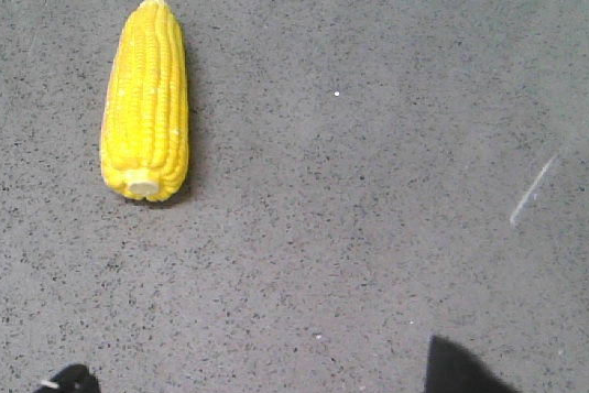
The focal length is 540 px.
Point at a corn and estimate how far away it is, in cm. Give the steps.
Location: (145, 116)
Endpoints: (106, 100), (186, 100)
Apparent size = 186 − 106 = 80 px
Actual size ≈ 4.8 cm
Depth = focal length × actual size / apparent size = 540 × 4.8 / 80 = 32.4 cm
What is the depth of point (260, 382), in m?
0.277
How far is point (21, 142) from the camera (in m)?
0.354
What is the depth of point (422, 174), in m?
0.363
